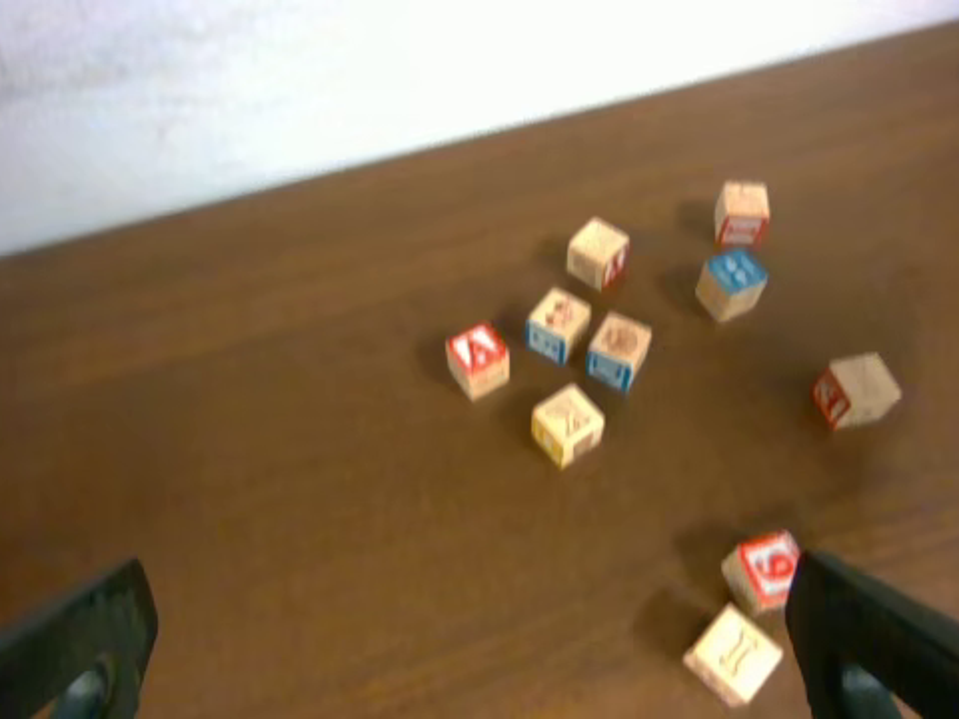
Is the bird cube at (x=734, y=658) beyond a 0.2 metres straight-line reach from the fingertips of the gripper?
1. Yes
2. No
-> 1
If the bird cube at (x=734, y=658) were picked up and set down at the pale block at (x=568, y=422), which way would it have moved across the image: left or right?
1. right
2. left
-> 2
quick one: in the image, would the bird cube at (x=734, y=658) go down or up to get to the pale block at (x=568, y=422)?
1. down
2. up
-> 2
